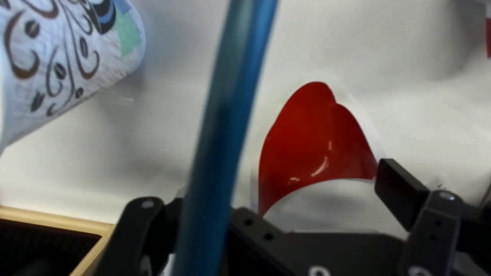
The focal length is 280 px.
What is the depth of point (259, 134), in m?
0.201
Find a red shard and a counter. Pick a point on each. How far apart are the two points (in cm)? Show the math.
Red shard: pixel (310, 145), depth ≈ 19.5 cm
Counter: pixel (422, 111), depth ≈ 17.9 cm
Difference in the image plane ≈ 7.1 cm
Depth difference = 19.5 − 17.9 = 1.6 cm
Straight-line distance = √(difference in the image plane² + depth difference²) = √(7.1² + 1.6²) = 7.3 cm
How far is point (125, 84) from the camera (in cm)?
19.9
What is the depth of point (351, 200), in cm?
21.2
